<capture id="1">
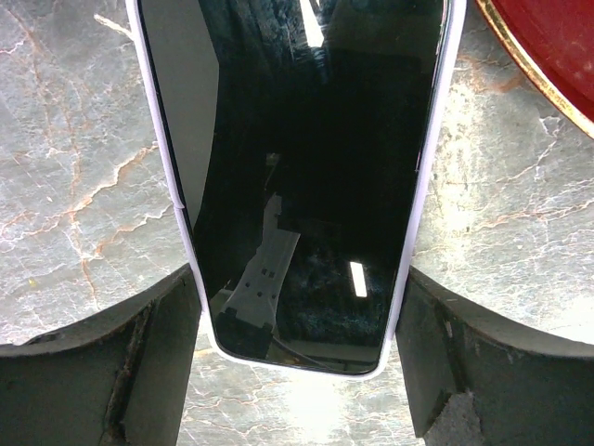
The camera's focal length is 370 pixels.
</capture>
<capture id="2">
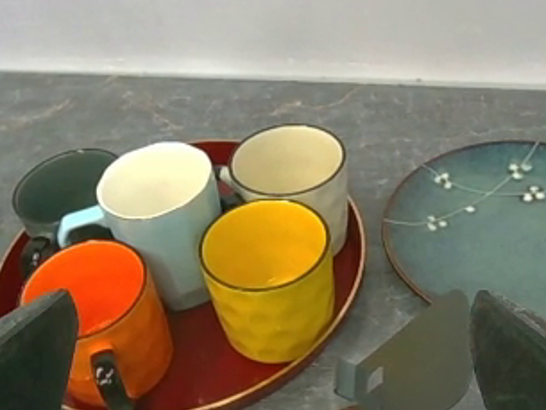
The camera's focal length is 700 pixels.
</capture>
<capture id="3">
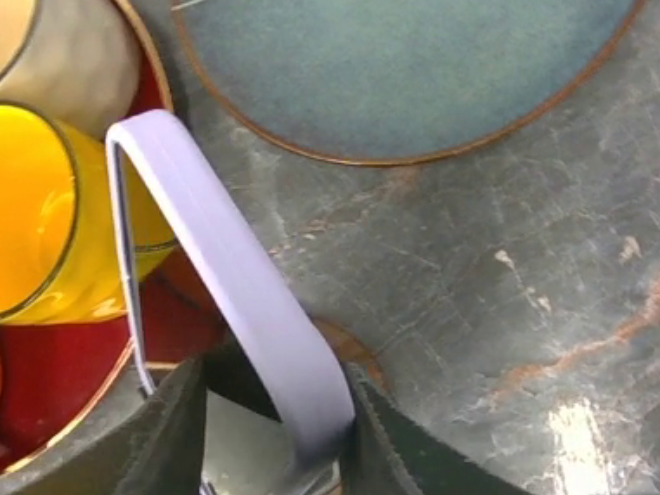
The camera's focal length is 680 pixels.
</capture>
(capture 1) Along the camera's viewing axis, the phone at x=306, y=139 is 9.7 cm out.
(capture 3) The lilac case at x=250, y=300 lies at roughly 11.6 cm from the camera.
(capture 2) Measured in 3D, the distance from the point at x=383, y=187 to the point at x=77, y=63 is 46.8 cm.
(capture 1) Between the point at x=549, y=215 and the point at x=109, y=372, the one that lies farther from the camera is the point at x=549, y=215.
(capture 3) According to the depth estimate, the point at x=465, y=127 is 28.2 cm from the camera.
